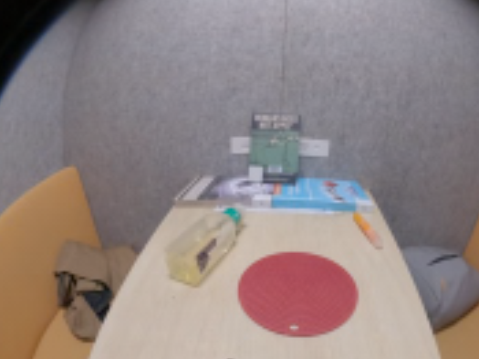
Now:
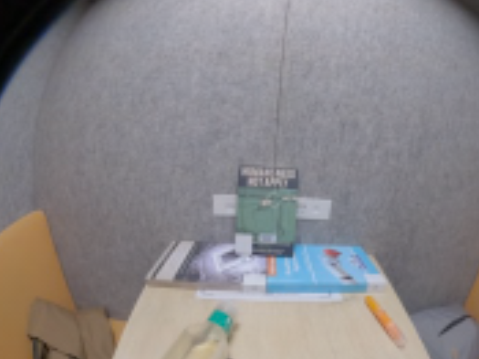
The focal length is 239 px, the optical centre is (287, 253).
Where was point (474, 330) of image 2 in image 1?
[466, 268]
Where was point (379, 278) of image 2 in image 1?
[368, 202]
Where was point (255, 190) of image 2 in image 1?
[265, 132]
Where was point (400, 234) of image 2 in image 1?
[394, 174]
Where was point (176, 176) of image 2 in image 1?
[200, 124]
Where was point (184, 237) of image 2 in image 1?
[207, 172]
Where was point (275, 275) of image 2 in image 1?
[279, 194]
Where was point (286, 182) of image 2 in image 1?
[290, 125]
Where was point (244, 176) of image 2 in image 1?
[257, 121]
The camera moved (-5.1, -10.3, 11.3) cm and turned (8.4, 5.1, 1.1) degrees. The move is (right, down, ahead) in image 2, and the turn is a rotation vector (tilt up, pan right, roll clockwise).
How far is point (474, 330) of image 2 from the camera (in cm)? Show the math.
In image 1: (466, 268)
Lens distortion: too large to triangulate
Depth ≈ 51.7 cm
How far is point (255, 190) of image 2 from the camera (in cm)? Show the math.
In image 1: (265, 132)
Lens distortion: too large to triangulate
Depth ≈ 53.2 cm
